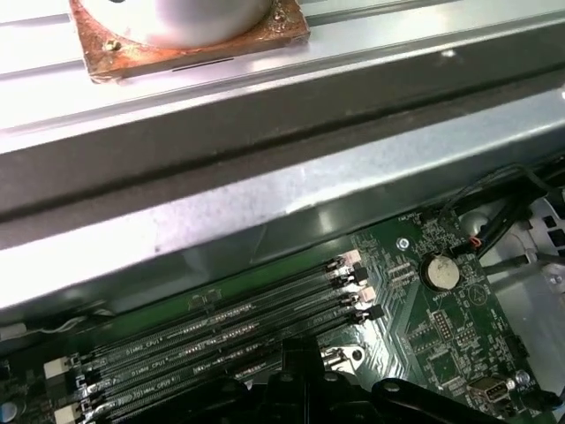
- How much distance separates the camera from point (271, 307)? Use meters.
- 0.187 meters.
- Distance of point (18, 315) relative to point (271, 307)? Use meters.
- 0.110 meters.
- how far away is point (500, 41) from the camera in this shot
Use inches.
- 2.4 inches.
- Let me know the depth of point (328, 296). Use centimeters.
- 19.2 centimeters.
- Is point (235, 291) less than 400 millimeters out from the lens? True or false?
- True.
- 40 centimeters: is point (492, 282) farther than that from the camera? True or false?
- False.
